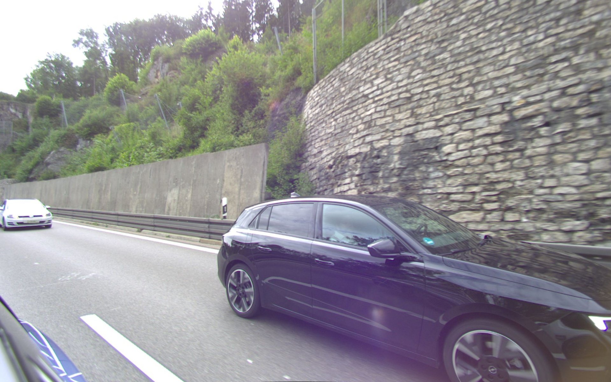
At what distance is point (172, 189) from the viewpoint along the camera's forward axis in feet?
43.3

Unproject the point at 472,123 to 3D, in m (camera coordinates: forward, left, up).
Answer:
(6.00, -3.25, 1.23)

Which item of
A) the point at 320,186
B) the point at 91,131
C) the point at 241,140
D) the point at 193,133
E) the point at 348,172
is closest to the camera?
the point at 348,172

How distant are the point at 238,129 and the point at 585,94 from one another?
13.5 metres

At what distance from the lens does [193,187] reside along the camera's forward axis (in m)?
12.0

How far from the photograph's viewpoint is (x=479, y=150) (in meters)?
5.83

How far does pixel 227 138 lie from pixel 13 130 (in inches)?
3225

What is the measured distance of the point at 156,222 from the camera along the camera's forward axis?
1250 centimetres

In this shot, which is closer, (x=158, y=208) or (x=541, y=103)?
(x=541, y=103)

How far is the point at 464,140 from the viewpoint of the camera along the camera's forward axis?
6.01 m

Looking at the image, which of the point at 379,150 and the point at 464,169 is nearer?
the point at 464,169

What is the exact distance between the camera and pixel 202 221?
10.2 meters

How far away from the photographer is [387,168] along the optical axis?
22.8 ft

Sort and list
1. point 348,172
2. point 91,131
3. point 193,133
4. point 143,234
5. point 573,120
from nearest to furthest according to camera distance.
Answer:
point 573,120
point 348,172
point 143,234
point 193,133
point 91,131

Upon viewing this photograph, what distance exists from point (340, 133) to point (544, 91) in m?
4.91

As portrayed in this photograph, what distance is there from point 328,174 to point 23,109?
91814 millimetres

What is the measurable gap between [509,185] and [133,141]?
31222mm

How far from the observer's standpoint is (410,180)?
6554mm

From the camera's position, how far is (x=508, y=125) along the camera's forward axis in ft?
18.3

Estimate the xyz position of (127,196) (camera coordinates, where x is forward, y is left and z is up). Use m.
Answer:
(16.37, 8.94, -0.31)

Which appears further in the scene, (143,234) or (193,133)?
(193,133)

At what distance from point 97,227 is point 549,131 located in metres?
18.8

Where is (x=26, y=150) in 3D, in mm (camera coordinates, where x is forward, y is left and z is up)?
(64105, 55380, 7678)
